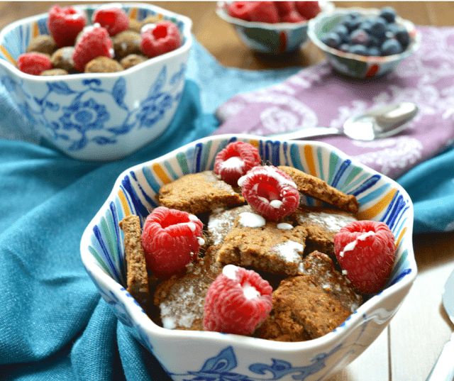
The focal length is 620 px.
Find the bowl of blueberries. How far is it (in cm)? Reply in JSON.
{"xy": [364, 40], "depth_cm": 40.9}
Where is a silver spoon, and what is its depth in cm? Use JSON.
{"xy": [364, 123], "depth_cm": 36.4}
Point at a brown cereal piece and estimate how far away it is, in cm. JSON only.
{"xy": [135, 260], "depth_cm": 24.5}
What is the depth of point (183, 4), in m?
0.536
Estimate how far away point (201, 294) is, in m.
0.246
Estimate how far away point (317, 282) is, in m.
0.247
